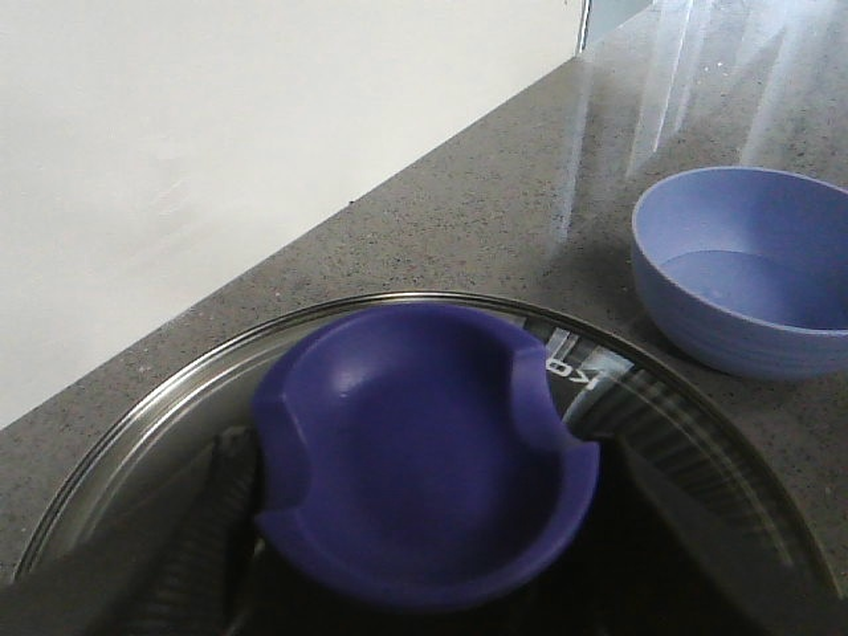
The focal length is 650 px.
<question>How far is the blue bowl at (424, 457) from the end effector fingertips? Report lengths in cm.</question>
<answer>0.4</answer>
